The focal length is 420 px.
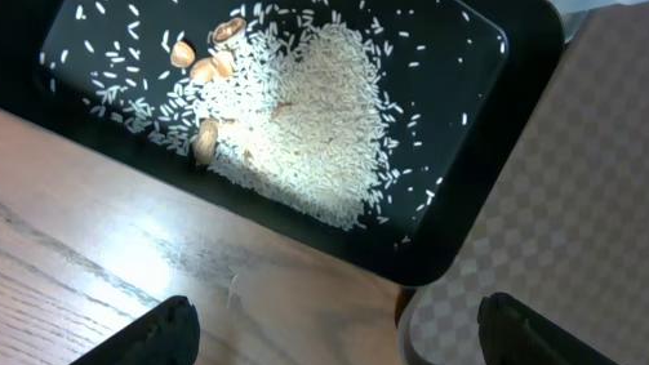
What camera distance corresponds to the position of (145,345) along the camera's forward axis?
7.2cm

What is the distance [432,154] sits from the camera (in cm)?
28.0

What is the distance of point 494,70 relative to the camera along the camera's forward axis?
27.6 centimetres

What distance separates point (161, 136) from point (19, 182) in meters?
0.08

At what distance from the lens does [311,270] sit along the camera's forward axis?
0.929ft

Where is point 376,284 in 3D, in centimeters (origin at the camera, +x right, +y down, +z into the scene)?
(3.6, 7.1, 29.4)

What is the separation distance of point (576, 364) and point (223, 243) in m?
0.23

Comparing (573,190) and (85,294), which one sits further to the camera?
(573,190)

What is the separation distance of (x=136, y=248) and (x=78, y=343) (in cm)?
7.0

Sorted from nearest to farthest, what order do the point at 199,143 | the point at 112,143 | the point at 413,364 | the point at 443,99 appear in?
the point at 112,143
the point at 199,143
the point at 443,99
the point at 413,364

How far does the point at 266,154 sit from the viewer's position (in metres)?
0.26

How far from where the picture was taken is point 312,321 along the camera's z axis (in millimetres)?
290

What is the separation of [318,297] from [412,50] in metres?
0.17

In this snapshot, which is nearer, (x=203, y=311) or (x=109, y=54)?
(x=109, y=54)

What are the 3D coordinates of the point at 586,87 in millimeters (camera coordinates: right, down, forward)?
(188, -68, 292)

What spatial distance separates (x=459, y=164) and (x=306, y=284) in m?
0.13

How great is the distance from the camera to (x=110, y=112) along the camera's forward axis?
0.781 ft

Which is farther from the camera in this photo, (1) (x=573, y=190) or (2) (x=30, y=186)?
(1) (x=573, y=190)

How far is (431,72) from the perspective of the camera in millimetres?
268

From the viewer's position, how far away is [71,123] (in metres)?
0.22

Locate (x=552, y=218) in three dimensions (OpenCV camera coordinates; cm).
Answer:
(17.0, 2.7, 30.7)

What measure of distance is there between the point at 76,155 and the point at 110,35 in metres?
0.07

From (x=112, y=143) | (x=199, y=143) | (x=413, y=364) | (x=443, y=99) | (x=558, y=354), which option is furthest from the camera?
(x=413, y=364)
